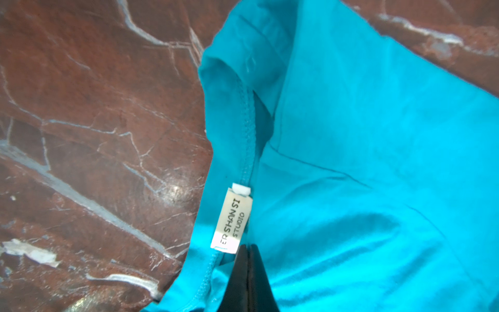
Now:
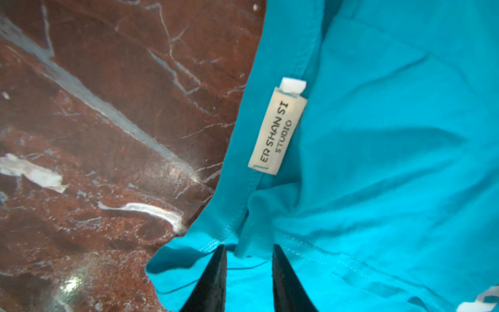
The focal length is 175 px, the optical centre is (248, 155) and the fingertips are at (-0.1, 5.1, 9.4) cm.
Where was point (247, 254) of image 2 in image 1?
out of view
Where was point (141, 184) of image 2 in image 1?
[121, 260]
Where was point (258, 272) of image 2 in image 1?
out of view
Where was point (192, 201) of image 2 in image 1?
[165, 272]
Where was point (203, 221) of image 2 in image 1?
[175, 291]
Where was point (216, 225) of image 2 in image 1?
[186, 294]
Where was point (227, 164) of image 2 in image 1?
[193, 245]
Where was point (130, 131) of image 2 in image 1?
[111, 220]
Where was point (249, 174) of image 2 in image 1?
[212, 252]
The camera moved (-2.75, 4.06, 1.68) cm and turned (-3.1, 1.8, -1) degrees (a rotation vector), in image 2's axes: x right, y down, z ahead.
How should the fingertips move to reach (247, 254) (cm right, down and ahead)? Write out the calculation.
In image 1: out of view, so can't triangulate
Depth by eye ≈ 10.1 cm
Right of the camera ≈ -0.1 cm
Down from the camera ≈ 5.3 cm
From the fingertips = (right, down, depth) - fingertips = (-0.1, 5.3, 10.1) - (-0.1, 5.1, 9.4) = (0.0, 0.2, 0.7) cm
Between the fingers? maybe
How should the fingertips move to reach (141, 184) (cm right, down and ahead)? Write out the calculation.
In image 1: (121, 260)
Lens distortion: small, but non-square pixels can throw off triangulation
Depth by eye ≈ 9.7 cm
Right of the camera = (x - centre x) × depth / focal length = (141 - 248) × 9.7 / 175 = -5.9 cm
Down from the camera = (y - centre y) × depth / focal length = (184 - 155) × 9.7 / 175 = 1.6 cm
From the fingertips = (right, down, depth) - fingertips = (-5.9, 1.6, 9.7) - (-0.1, 5.1, 9.4) = (-5.8, -3.5, 0.3) cm
Between the fingers? no
